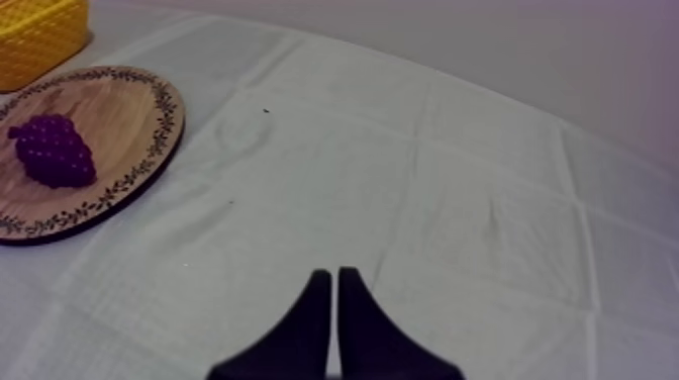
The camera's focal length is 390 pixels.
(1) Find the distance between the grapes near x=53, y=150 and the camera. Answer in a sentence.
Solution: Relative to the camera, the grapes near x=53, y=150 sits at a depth of 26.5 cm.
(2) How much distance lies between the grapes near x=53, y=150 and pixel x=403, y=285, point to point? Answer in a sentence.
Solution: The actual distance between the grapes near x=53, y=150 and pixel x=403, y=285 is close to 32.1 cm.
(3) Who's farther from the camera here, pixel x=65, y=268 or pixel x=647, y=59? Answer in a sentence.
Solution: In this photo, of pixel x=65, y=268 and pixel x=647, y=59, the more distant one is pixel x=647, y=59.
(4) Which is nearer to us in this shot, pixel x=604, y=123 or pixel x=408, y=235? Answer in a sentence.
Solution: Of pixel x=604, y=123 and pixel x=408, y=235, the shallower in depth is pixel x=408, y=235.
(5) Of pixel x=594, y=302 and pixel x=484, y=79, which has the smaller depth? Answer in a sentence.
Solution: Out of pixel x=594, y=302 and pixel x=484, y=79, closest to the camera is pixel x=594, y=302.
